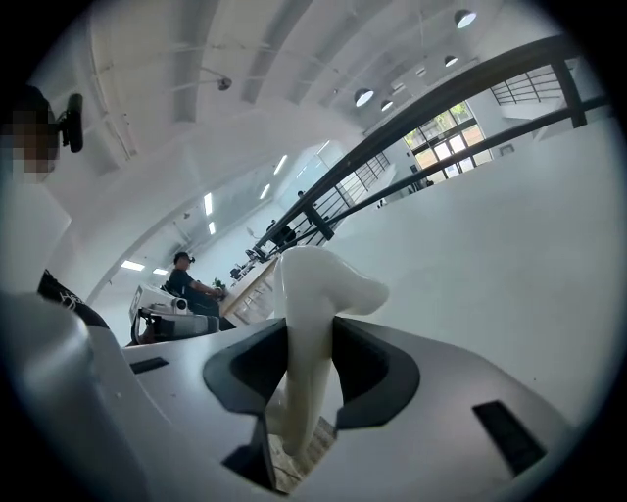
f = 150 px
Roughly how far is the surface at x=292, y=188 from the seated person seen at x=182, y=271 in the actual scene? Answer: 18.1 ft
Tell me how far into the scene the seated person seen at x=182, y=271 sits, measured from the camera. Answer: 5.9 ft
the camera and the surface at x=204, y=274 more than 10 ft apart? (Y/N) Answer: Y
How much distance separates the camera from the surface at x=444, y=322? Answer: 0.4 ft
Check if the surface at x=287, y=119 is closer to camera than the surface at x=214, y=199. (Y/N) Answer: Y
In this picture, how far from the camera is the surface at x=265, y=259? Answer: 8.1 ft
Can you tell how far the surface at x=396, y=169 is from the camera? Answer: 18.0 ft
